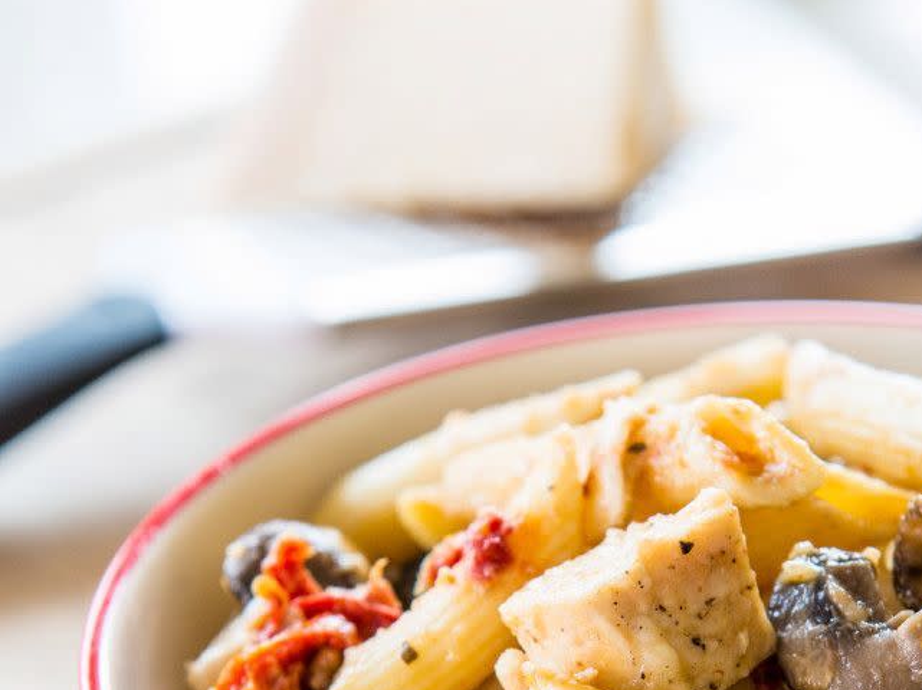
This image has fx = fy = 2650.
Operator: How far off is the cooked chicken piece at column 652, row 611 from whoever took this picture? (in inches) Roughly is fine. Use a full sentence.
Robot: In camera coordinates, the cooked chicken piece at column 652, row 611 has a depth of 11in.
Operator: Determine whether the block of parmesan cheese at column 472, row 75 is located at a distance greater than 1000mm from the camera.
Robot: no
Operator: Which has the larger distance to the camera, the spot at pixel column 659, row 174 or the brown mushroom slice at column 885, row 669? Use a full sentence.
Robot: Comparing how far the spot at pixel column 659, row 174 and the brown mushroom slice at column 885, row 669 are from the camera, the farther is the spot at pixel column 659, row 174.
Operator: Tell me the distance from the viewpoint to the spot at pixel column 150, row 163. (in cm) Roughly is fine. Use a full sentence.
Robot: From the lens, the spot at pixel column 150, row 163 is about 58cm away.
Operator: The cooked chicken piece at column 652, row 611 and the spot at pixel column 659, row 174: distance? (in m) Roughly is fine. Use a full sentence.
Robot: The cooked chicken piece at column 652, row 611 and the spot at pixel column 659, row 174 are 0.27m apart.
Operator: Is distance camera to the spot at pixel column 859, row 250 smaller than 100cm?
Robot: yes
